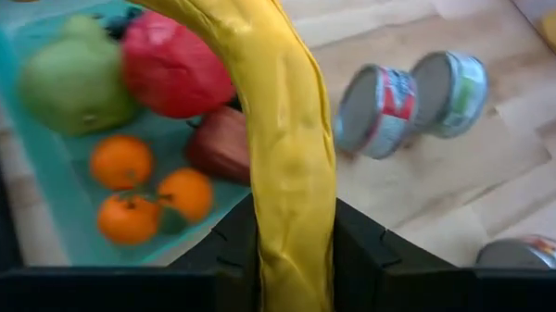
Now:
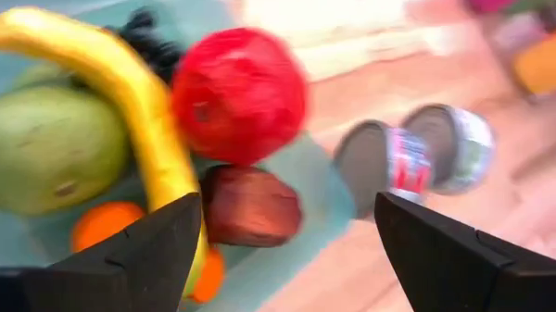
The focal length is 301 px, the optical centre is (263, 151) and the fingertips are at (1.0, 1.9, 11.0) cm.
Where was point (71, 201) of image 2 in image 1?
[97, 128]
